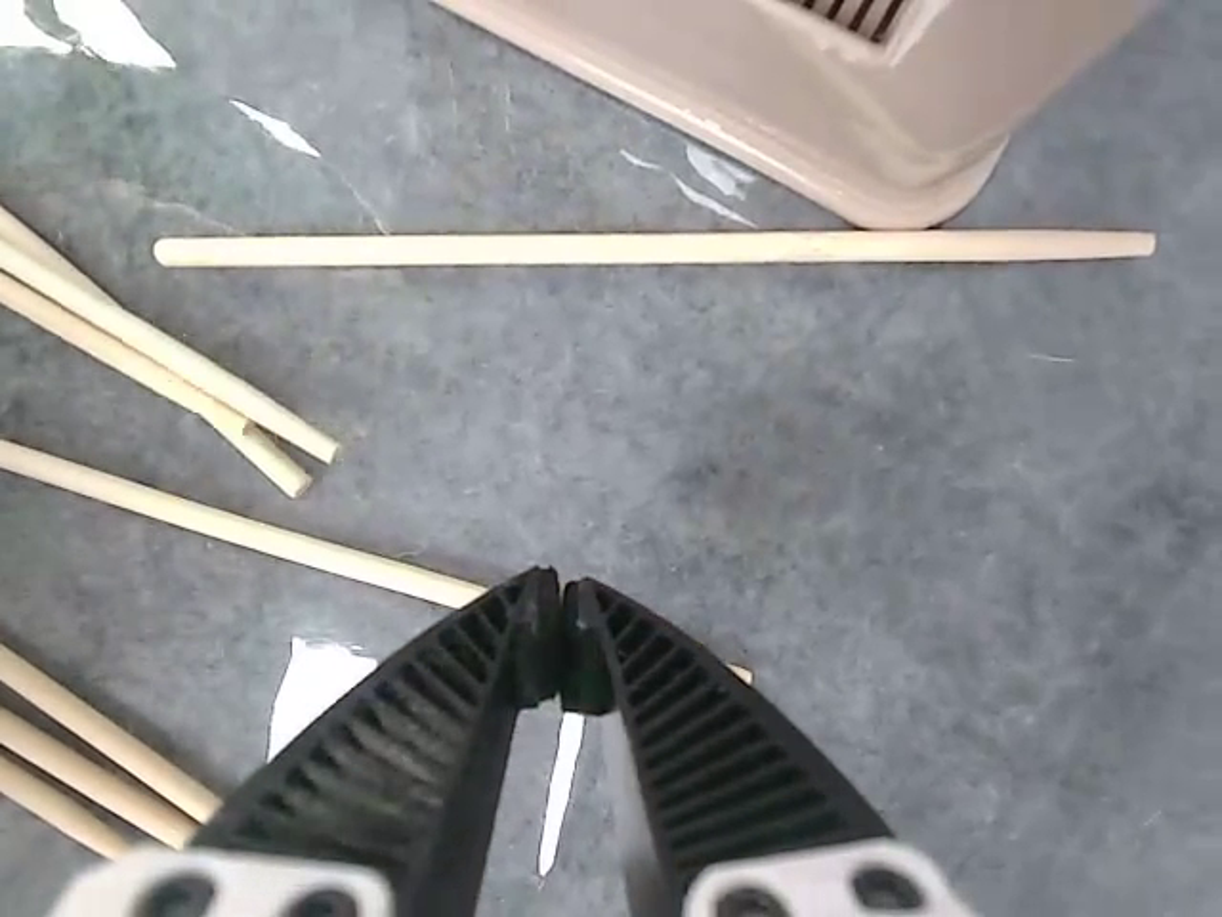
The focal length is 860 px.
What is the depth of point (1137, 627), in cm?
16.5
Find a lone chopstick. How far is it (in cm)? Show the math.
Location: (650, 247)
Edge pixels: (153, 252), (1154, 244)
Apparent size = sqrt((1154 - 153)^2 + (252 - 244)^2) = 1001 px
Real size ≈ 19.9 cm
Distance from the camera = focal length * real size / apparent size = 860 * 19.9 / 1001 = 17.1 cm
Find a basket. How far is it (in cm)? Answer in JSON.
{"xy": [860, 98], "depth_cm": 13.1}
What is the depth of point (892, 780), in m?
0.170
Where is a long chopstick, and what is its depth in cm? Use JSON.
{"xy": [231, 522], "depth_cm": 18.3}
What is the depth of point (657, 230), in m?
0.173
